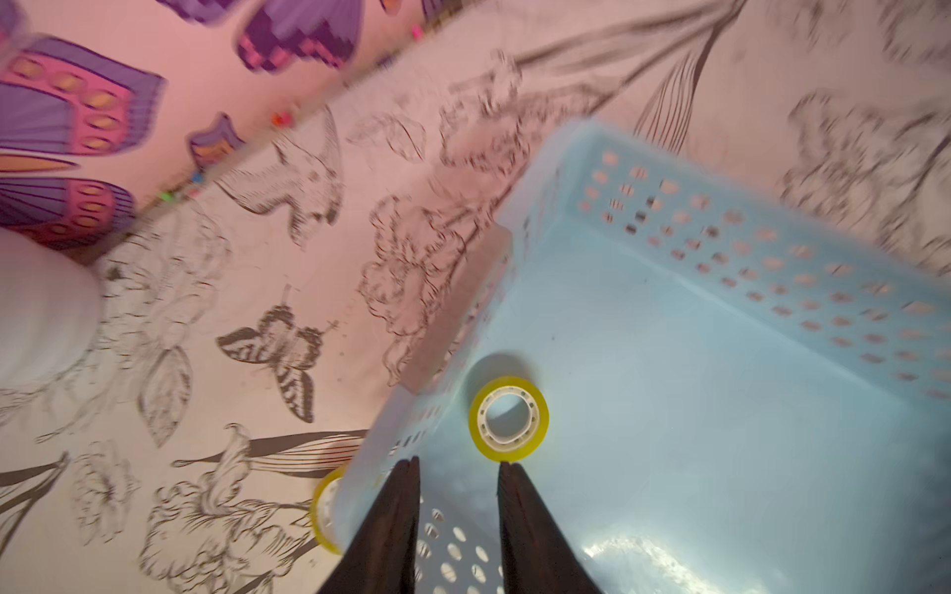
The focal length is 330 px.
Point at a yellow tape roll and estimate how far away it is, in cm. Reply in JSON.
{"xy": [503, 448], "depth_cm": 20.0}
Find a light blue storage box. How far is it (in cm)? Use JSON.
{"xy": [731, 351], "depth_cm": 19.9}
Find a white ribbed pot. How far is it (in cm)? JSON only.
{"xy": [67, 291], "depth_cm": 25.7}
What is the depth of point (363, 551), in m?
0.062
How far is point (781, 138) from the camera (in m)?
0.220
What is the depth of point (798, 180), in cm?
21.4
